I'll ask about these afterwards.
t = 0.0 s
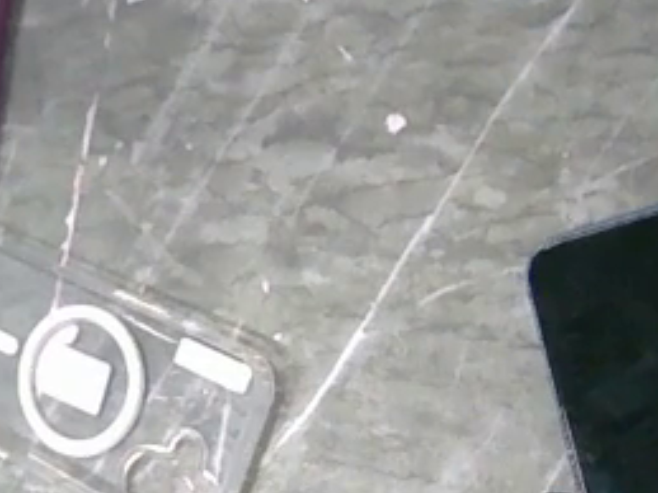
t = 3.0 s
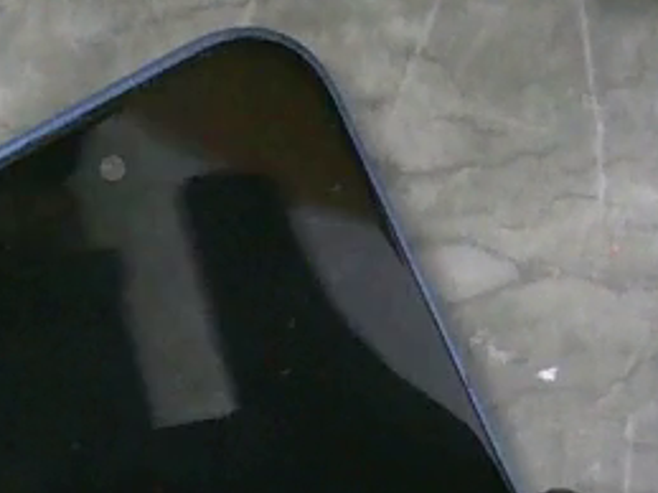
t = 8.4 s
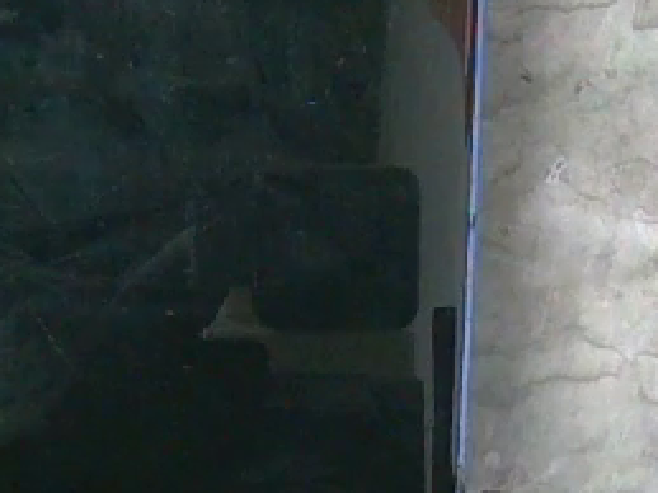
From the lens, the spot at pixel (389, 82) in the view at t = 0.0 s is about 36.7 cm away.
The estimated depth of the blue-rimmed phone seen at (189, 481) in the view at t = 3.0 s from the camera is 15.1 cm.
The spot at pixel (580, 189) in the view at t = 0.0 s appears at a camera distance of 34.1 cm.
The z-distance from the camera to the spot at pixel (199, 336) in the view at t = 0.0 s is 38.4 cm.
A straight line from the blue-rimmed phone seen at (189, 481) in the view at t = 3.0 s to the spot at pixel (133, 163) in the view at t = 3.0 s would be 4.5 cm long.
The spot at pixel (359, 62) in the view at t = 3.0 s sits 14.4 cm from the camera.
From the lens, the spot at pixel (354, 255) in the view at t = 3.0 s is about 14.7 cm away.
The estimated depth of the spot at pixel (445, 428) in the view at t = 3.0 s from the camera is 15.5 cm.
